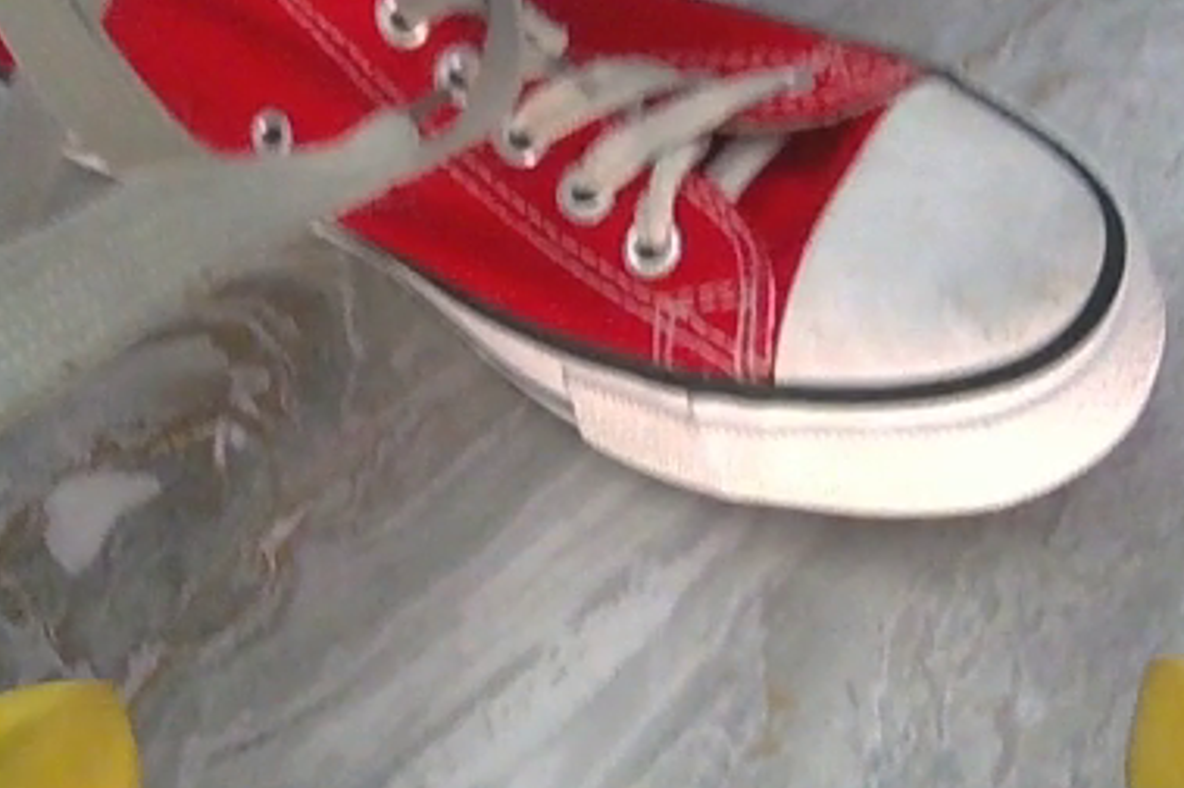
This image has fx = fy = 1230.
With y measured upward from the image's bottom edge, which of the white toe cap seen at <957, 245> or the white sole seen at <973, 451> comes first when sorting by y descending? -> The white toe cap
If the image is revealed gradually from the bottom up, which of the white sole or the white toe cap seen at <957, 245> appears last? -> The white toe cap
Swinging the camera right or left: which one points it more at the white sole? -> Right
